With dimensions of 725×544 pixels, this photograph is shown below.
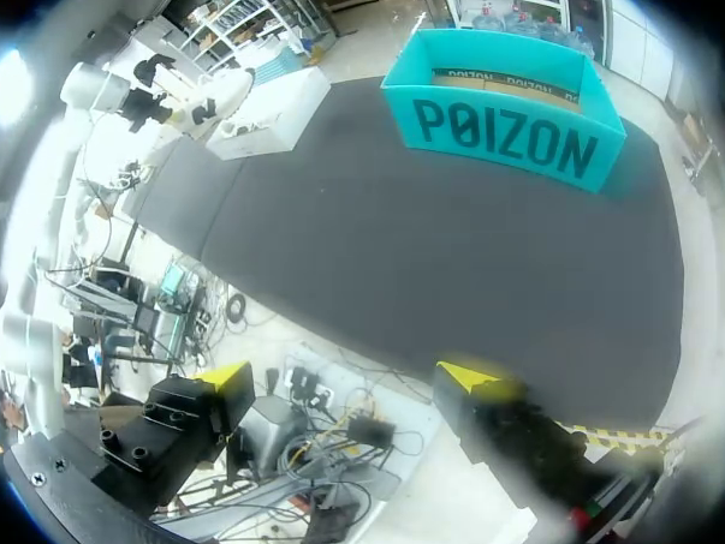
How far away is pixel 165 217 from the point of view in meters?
0.897

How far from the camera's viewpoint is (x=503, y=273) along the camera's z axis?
1.128 feet

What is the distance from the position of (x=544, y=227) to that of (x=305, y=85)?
0.689 meters

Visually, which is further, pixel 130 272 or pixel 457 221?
pixel 130 272

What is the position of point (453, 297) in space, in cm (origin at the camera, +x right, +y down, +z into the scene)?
(13.8, 3.8, 36.5)

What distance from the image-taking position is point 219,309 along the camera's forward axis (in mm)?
1630

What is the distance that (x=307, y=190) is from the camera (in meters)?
0.543

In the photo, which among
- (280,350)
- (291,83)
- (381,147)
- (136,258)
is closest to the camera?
(381,147)

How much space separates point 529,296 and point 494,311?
0.062 meters

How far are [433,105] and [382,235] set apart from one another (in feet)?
0.802

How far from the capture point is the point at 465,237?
15.01 inches

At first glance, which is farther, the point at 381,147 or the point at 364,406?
the point at 364,406

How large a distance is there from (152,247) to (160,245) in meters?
0.368

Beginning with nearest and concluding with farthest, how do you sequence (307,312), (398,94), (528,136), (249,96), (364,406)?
(528,136)
(398,94)
(307,312)
(249,96)
(364,406)

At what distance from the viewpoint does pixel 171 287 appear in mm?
1782

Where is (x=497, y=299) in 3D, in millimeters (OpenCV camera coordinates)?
(200, 40, 338)

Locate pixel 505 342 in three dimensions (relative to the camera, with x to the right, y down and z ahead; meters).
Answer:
(0.208, 0.101, 0.315)

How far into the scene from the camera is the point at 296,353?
122.4cm

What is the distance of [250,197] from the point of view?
624 mm

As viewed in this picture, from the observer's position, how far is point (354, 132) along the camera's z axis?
545 mm

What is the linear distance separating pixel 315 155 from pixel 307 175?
63 millimetres

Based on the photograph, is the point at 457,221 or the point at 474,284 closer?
the point at 474,284

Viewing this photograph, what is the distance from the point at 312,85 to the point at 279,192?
1.181ft
